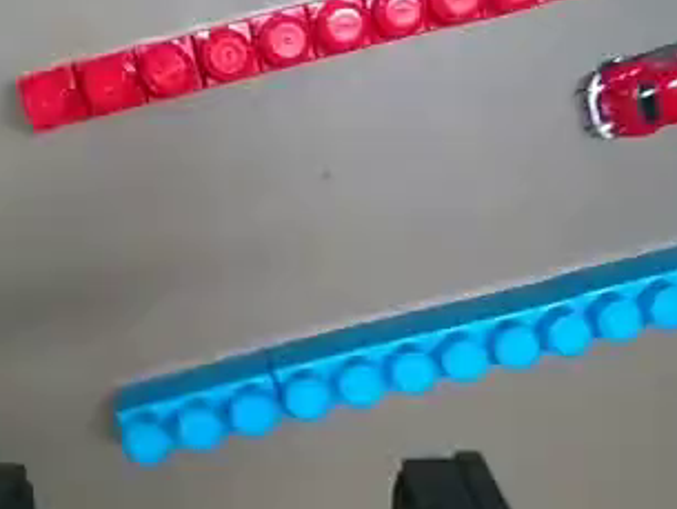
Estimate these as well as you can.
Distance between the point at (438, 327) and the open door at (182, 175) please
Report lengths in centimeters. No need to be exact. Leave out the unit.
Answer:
No open door in view.
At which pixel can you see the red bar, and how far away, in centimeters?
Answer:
(309, 32), 45 cm
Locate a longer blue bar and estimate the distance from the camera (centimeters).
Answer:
(429, 358), 51 cm
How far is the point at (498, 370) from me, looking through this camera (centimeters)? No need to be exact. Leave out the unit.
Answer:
57
